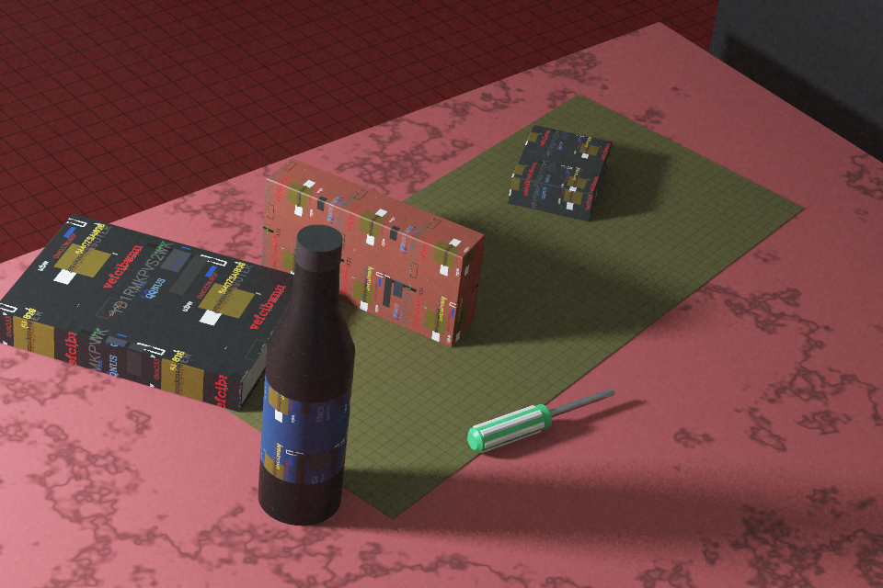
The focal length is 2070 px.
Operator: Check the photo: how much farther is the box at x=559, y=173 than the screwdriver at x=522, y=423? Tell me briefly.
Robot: 0.25 m farther.
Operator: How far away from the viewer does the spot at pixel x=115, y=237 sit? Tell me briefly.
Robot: 1.66 m.
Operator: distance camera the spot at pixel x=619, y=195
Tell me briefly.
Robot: About 1.83 m.
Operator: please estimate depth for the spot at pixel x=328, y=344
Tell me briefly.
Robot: It's roughly 1.37 m from the lens.
